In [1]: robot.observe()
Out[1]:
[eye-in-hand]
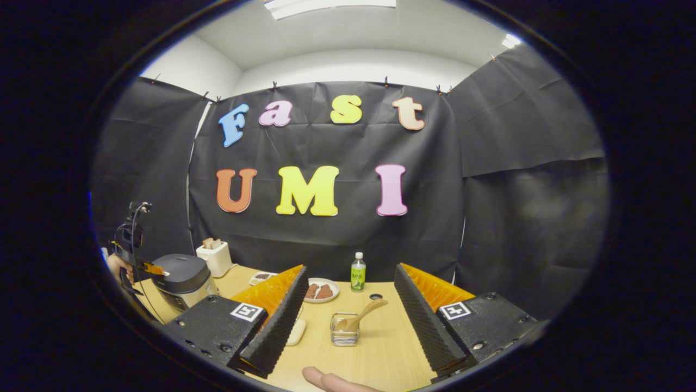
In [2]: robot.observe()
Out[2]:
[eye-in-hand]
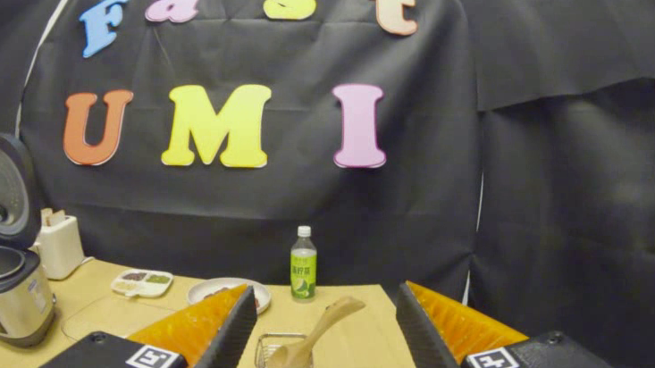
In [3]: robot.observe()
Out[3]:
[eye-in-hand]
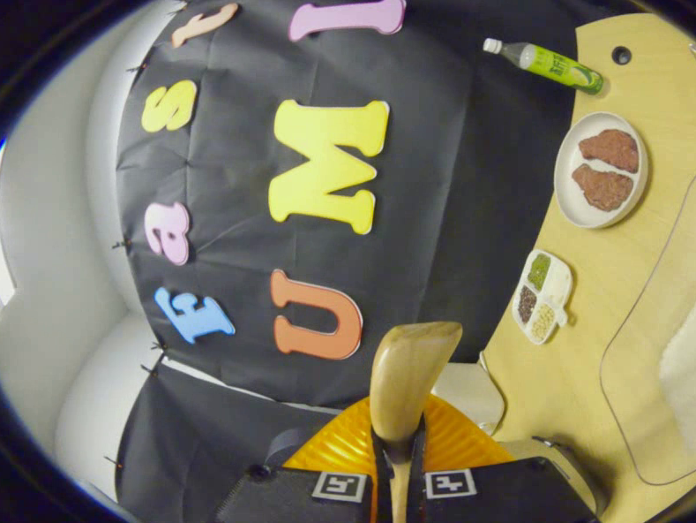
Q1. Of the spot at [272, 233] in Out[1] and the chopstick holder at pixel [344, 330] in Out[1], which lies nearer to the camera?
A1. the chopstick holder at pixel [344, 330] in Out[1]

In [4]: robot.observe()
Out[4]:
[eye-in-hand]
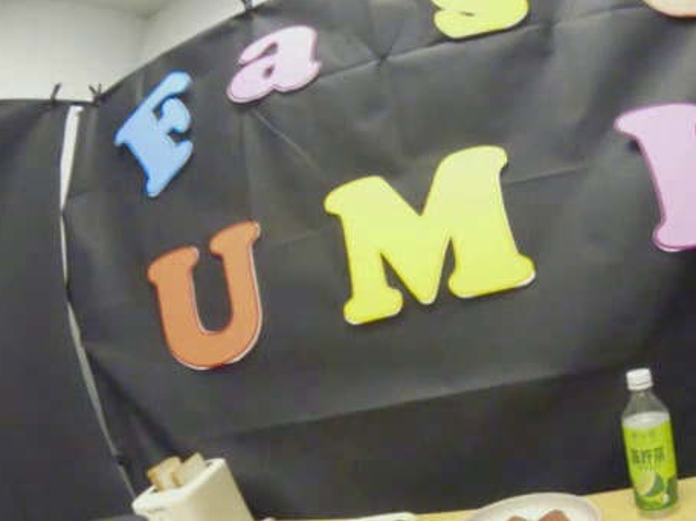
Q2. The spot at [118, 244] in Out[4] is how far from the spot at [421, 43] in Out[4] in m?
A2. That's roughly 0.893 m.

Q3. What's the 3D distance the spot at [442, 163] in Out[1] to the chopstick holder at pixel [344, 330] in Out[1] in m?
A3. I get 1.031 m.

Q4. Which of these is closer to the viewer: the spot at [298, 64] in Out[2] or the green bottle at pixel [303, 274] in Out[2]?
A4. The green bottle at pixel [303, 274] in Out[2], by the look of it.

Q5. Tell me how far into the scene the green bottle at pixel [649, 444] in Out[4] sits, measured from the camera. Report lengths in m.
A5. Roughly 0.456 m from the viewpoint.

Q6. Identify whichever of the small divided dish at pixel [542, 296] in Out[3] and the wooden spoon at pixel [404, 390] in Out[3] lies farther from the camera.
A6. The small divided dish lies farther out.

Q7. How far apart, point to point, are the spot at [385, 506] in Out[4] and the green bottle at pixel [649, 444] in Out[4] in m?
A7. That's roughly 0.559 m.

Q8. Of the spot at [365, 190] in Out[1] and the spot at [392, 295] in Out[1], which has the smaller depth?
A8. The spot at [392, 295] in Out[1], it seems.

